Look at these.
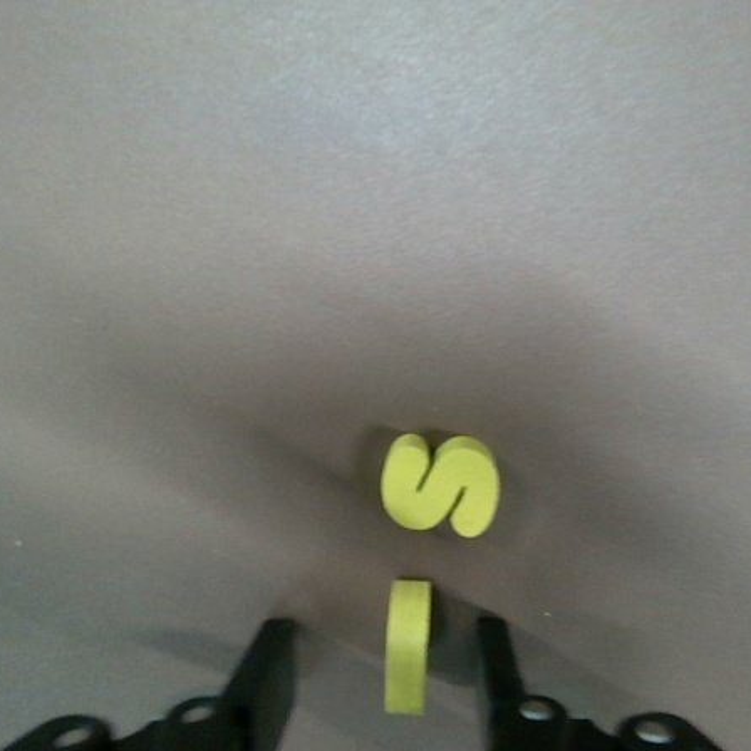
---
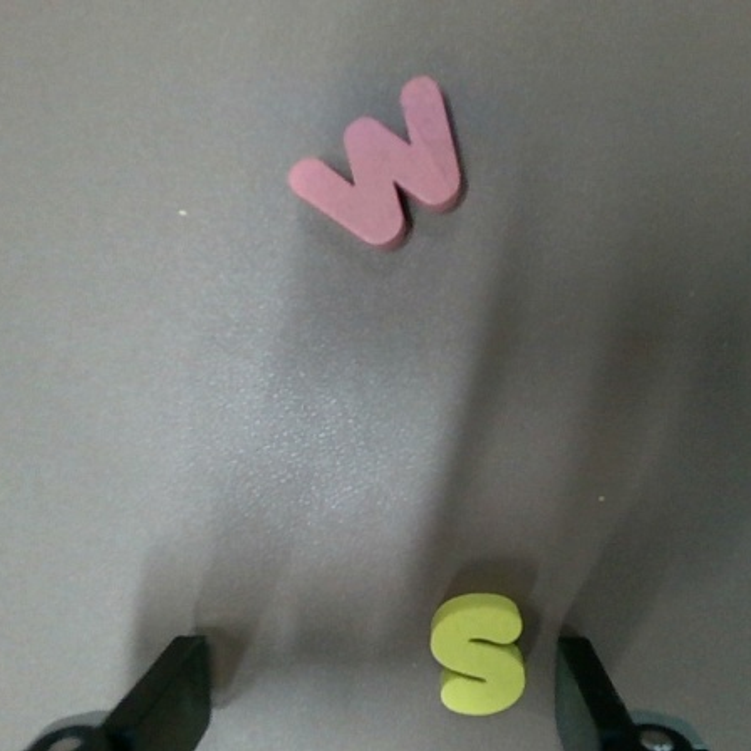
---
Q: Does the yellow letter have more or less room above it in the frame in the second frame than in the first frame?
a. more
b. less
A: a
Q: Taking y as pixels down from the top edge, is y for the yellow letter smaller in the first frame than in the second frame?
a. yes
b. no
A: a
